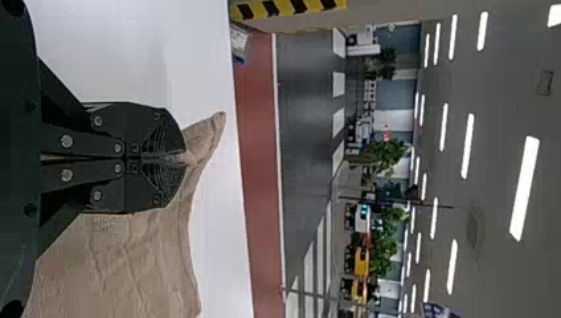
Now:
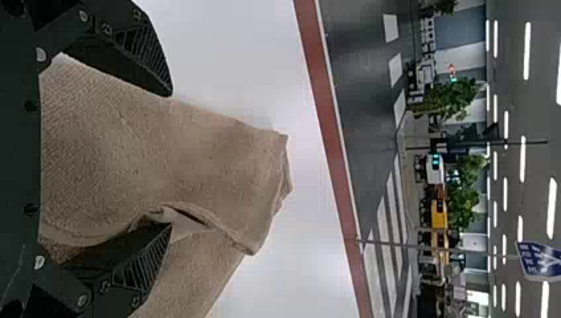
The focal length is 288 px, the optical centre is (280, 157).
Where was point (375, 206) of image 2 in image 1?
[303, 252]
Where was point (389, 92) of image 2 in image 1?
[330, 141]
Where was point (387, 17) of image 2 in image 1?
[336, 75]
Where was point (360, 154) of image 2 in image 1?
[296, 200]
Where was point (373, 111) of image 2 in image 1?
[314, 158]
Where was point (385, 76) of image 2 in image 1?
[328, 126]
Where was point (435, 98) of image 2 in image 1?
[370, 153]
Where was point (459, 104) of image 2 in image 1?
[389, 161]
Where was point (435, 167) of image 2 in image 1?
[363, 217]
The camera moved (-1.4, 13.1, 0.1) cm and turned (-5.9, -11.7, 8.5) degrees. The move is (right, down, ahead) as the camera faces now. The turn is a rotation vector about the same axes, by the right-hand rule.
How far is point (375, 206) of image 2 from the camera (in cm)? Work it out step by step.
Match in image 1: (303, 252)
Lens distortion: small
Corrected for the turn = (303, 252) rotated by (5.9, 11.7, -8.5) degrees = (374, 215)
Disparity in y = 215 - 206 = 9 px, too small to triangulate
Depth: about 436.3 cm
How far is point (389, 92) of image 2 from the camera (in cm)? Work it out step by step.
Match in image 1: (330, 141)
Lens distortion: small
Corrected for the turn = (330, 141) rotated by (5.9, 11.7, -8.5) degrees = (389, 97)
Disparity in y = 97 - 92 = 5 px, too small to triangulate
Depth: about 588.3 cm
